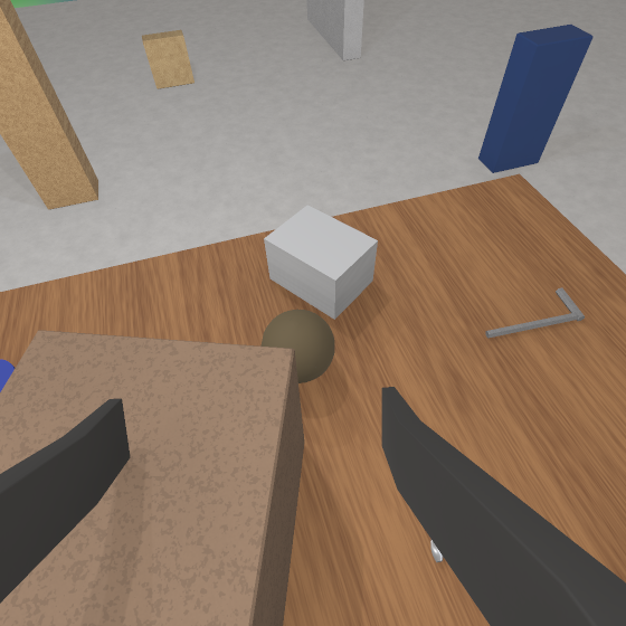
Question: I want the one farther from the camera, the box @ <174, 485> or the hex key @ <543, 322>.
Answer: Of the two, the box @ <174, 485> and the hex key @ <543, 322>, the farther is the hex key.

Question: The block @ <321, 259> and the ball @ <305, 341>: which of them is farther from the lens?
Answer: Of the block @ <321, 259> and the ball @ <305, 341>, the camera is farther from the block.

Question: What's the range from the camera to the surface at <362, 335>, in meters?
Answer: The surface at <362, 335> is at a depth of 0.280m.

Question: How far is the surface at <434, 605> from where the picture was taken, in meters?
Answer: The camera sees the surface at <434, 605> at a depth of 0.190m.

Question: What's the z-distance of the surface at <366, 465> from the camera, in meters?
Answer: Relative to the camera, the surface at <366, 465> sits at a depth of 0.228m.

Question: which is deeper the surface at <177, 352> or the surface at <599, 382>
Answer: Ranking the surface at <177, 352> and the surface at <599, 382> by depth, the farther comes out as the surface at <599, 382>.

